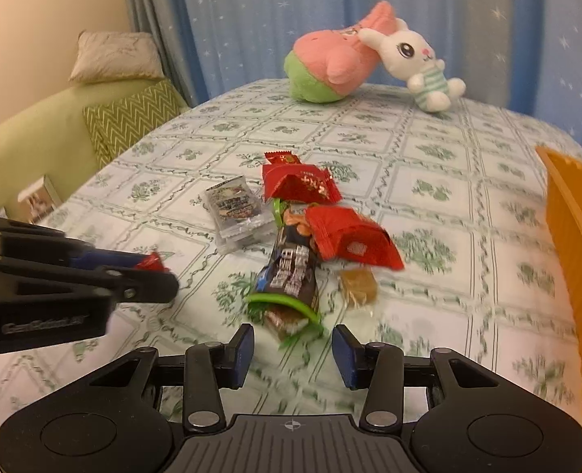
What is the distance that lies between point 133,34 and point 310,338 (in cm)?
156.8

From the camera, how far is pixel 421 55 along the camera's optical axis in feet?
1.300

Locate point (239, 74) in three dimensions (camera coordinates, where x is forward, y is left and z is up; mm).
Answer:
(1075, 204, 649)

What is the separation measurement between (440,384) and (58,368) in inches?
9.04

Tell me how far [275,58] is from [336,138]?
733mm

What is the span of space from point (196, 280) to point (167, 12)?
1379 mm

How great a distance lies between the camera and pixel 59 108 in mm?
873

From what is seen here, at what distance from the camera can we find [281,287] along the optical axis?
173 mm

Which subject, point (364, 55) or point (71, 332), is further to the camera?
point (364, 55)

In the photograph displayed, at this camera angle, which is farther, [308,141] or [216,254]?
[308,141]

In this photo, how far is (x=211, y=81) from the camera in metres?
1.193

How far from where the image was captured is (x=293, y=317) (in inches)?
6.40

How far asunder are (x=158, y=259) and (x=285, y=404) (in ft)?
0.350

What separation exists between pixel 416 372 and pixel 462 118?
493mm

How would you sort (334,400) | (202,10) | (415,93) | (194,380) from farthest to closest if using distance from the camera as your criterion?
1. (202,10)
2. (415,93)
3. (334,400)
4. (194,380)

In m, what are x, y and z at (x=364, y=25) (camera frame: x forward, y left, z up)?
(0.423, -0.125, 0.368)

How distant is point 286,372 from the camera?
15.1 cm

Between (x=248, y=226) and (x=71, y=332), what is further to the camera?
(x=248, y=226)

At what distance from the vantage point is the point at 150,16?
104.8cm

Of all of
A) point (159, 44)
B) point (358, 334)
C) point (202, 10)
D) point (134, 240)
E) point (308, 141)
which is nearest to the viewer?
point (358, 334)

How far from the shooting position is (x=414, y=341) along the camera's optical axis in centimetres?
15.6

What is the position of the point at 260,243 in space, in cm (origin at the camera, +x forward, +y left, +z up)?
(23.3, 2.3, -0.5)

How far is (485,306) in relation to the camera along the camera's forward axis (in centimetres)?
16.6
